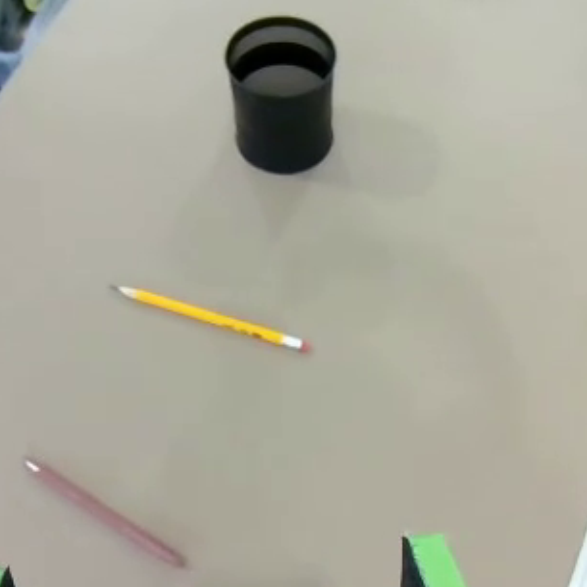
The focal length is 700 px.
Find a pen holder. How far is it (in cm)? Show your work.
Position in the image: (281, 58)
Endpoints: (233, 94), (330, 94)
Apparent size = 330 - 233 = 97 px
Actual size ≈ 7.0 cm
Distance from the camera = focal length * actual size / apparent size = 700 * 7.0 / 97 = 50.5 cm
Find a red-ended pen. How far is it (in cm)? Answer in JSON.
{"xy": [51, 478], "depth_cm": 50.0}
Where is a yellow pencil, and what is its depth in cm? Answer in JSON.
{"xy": [141, 295], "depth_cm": 53.5}
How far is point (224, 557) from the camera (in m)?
0.471
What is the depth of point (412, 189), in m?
0.537
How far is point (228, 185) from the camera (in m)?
0.558
